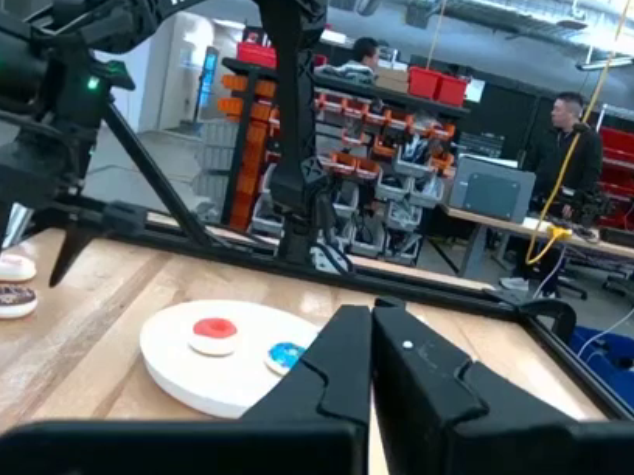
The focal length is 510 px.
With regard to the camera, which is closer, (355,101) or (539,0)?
(355,101)

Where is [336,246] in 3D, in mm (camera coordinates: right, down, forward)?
(30, 13, 786)

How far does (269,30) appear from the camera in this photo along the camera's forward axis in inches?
24.14

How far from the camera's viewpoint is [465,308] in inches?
30.19

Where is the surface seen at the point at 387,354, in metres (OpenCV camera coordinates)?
(0.012, 0.020, 0.084)

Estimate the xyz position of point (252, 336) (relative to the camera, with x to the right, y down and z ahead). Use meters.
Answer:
(-0.066, 0.101, 0.515)

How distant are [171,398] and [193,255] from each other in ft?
1.15

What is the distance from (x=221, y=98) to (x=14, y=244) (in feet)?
7.12

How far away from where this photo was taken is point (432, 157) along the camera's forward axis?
221.3cm

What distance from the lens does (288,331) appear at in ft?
1.76

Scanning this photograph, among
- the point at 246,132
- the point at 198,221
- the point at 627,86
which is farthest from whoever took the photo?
the point at 627,86

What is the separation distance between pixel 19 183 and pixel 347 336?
0.38 m

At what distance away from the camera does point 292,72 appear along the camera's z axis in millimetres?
632

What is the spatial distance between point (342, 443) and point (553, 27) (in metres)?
5.41

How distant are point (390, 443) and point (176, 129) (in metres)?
5.06

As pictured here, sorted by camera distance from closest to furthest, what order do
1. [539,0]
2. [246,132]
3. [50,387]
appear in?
[50,387] → [246,132] → [539,0]

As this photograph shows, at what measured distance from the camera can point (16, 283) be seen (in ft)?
1.78

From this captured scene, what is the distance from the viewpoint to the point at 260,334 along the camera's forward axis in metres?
0.52

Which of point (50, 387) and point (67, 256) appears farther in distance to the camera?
point (67, 256)

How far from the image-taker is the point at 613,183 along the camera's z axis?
3.58 meters

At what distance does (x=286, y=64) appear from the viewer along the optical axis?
631 mm

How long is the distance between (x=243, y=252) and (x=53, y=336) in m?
0.33

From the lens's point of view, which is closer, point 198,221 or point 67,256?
point 67,256
